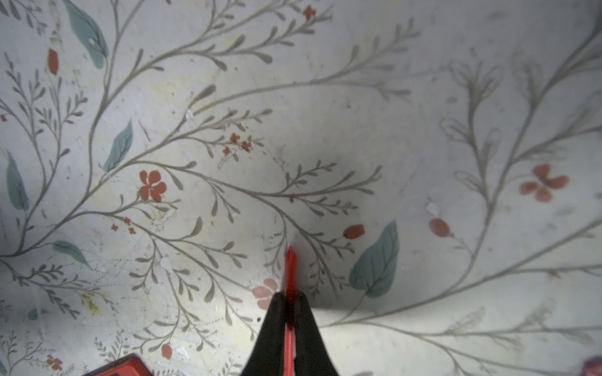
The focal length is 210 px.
Which of these is closer to the viewer: the thin red stylus at (290, 270) or point (43, 220)? Answer: the thin red stylus at (290, 270)
The thin red stylus at (290, 270) is how far from point (43, 220)? A rough figure will do. Write numbers in words. Answer: fourteen centimetres
How far apart are point (137, 209) and point (205, 345) in real space, point to point? A rough figure will do. Write numbers in words. Answer: eight centimetres
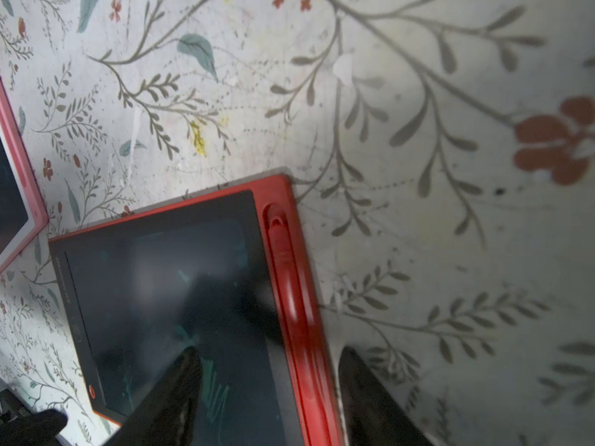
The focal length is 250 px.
Which of these is closer to the viewer: the red stylus at (283, 265) or the red-framed writing tablet at (172, 292)? Answer: the red stylus
The red-framed writing tablet at (172, 292) is how far from point (420, 26)? A rough figure will do. Write numbers in words. Answer: fourteen centimetres
How far apart are point (353, 393) and the red stylus at (283, 265) in real space, point to point? A rough figure will do. Write numbers in words. Answer: four centimetres
